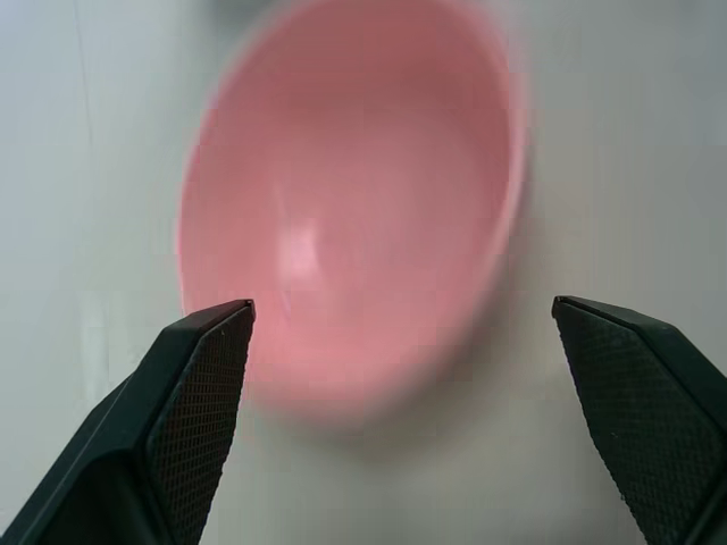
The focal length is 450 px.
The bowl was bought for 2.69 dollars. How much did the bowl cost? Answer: The bowl cost 2.69 dollars.
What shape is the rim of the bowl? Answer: The bowl's rim is rounded, looking like an oval from this angle.
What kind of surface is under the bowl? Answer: A plain, pale grey-white surface
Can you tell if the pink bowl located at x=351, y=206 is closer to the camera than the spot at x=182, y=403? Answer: no
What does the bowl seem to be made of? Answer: It seems to be made of smooth, slightly shiny plastic or ceramic.
